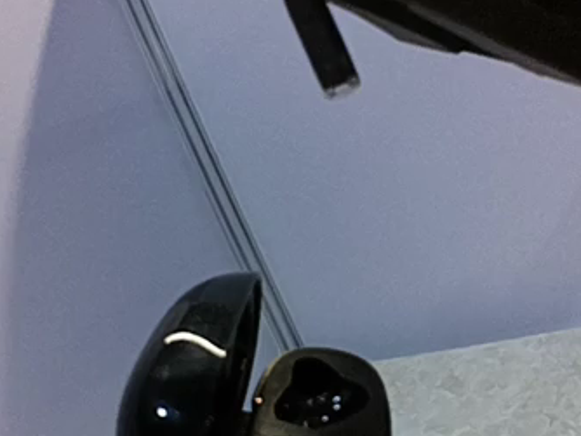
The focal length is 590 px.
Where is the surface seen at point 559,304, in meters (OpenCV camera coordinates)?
(0.388, 0.121, 0.790)

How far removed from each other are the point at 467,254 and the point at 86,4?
0.695 metres

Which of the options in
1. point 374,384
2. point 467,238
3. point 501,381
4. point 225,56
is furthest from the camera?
point 225,56

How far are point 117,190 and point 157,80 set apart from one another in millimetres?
230

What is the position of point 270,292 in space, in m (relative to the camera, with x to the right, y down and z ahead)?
(-0.035, 0.129, 1.019)

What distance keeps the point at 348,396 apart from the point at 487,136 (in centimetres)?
72.6

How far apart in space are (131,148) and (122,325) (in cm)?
26.8

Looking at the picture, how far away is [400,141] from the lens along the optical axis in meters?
0.828

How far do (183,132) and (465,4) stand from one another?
0.910 metres

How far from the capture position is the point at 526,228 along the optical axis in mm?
778

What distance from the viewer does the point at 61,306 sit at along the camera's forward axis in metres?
0.694

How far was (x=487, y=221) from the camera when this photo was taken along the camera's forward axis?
2.636ft

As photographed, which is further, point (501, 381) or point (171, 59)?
point (171, 59)

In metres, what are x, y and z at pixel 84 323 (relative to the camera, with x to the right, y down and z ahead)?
(-0.262, 0.132, 0.714)

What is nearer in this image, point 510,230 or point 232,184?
point 510,230

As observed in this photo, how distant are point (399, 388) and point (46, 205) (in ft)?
1.730

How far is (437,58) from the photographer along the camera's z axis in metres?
0.759

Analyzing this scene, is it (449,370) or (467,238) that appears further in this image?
(467,238)

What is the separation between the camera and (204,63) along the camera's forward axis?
934 mm

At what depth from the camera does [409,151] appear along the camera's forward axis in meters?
0.826

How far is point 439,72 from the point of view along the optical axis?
76.5 cm

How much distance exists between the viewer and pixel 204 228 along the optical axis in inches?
37.43

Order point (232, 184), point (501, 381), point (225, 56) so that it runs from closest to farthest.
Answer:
point (501, 381), point (225, 56), point (232, 184)
